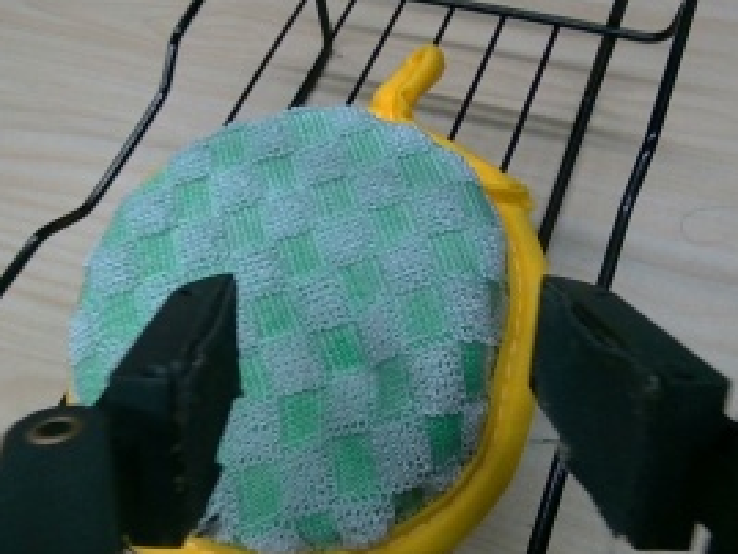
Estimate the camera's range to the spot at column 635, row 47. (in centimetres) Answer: 23.1 centimetres.
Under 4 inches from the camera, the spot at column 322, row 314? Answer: No.
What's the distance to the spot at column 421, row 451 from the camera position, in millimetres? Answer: 122 millimetres.
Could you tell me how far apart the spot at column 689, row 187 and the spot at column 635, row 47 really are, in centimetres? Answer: 6.4 centimetres.
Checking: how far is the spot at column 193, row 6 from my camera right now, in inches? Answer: 7.3 inches.
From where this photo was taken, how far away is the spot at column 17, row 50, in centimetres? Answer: 27.5 centimetres.
